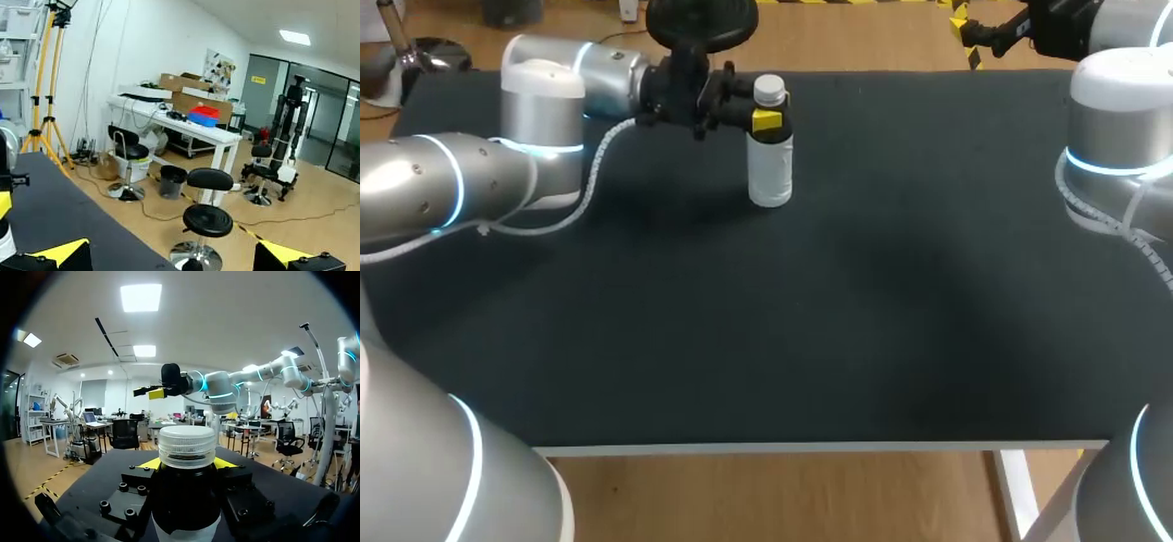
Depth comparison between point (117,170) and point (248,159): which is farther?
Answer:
Point (248,159).
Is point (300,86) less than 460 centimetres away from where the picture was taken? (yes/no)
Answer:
Yes.
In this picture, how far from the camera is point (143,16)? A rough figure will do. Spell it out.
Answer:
Two hundred eighty-three centimetres.
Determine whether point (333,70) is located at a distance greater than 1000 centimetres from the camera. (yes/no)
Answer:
No.
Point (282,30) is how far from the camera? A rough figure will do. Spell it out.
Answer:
Three hundred seventy-nine centimetres.
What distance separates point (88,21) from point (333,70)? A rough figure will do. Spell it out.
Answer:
Five hundred nine centimetres.
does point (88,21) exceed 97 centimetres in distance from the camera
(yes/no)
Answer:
Yes.
